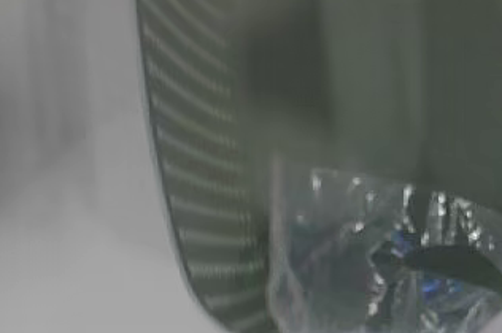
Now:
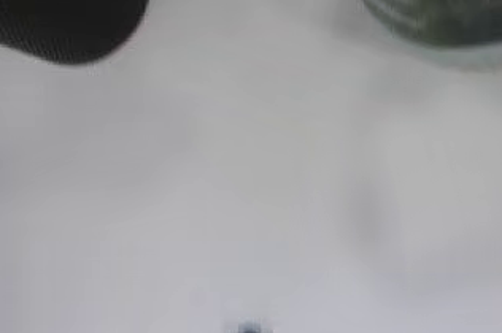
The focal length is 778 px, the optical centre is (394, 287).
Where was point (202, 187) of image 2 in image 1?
out of view
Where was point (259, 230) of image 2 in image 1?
out of view
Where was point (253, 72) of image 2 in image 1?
[81, 303]
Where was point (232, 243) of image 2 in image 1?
out of view
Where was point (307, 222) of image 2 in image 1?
out of view
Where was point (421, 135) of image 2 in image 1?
out of view
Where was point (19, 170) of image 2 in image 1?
out of view
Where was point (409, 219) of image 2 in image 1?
out of view
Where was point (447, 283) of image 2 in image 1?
out of view
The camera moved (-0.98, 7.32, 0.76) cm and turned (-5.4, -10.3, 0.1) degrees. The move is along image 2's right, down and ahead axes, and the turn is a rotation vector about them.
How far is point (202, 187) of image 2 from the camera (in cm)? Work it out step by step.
Match in image 1: out of view, so can't triangulate
Estimated depth ≈ 37.1 cm
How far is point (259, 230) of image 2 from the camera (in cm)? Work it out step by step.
Match in image 1: out of view, so can't triangulate
Estimated depth ≈ 36.6 cm
